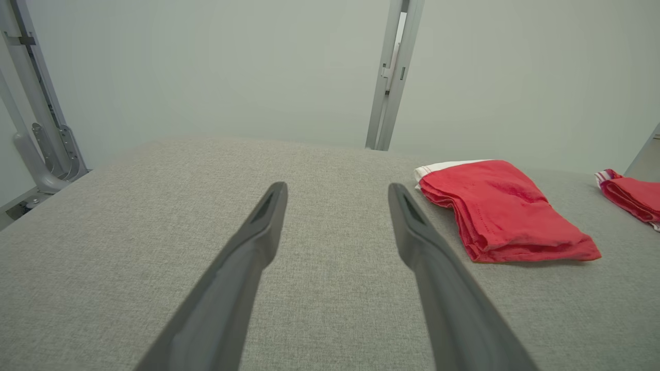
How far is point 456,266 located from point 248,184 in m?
0.313

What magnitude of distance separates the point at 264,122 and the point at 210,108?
171mm

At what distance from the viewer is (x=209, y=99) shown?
76.9 cm

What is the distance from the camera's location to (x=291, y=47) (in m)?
0.700

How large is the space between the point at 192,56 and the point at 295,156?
1.734 ft

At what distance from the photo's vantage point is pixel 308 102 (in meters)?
0.776

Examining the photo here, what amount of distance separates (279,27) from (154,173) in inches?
20.63

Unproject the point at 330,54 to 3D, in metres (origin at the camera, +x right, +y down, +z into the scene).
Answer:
(0.002, -0.346, 0.710)

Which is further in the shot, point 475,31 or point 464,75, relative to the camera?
point 464,75

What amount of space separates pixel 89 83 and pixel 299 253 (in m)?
0.929

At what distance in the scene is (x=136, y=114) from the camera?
789 mm

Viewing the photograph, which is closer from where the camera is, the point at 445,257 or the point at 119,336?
the point at 445,257

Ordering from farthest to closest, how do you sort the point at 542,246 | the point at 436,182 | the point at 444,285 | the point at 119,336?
the point at 436,182 > the point at 542,246 > the point at 119,336 > the point at 444,285

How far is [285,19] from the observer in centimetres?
66.6

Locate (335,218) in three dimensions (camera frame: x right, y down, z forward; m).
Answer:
(0.007, 0.050, 0.300)

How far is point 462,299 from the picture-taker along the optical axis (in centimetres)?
6.1

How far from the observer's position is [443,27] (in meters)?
0.664

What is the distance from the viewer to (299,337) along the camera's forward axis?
0.191 meters

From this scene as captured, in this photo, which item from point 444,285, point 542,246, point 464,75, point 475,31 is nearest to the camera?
point 444,285

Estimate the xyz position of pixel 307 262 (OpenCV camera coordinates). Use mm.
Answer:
(-22, 84, 245)

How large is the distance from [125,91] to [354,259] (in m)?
0.893

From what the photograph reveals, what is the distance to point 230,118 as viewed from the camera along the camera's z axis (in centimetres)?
80.0

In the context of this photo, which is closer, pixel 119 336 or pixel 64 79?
pixel 119 336
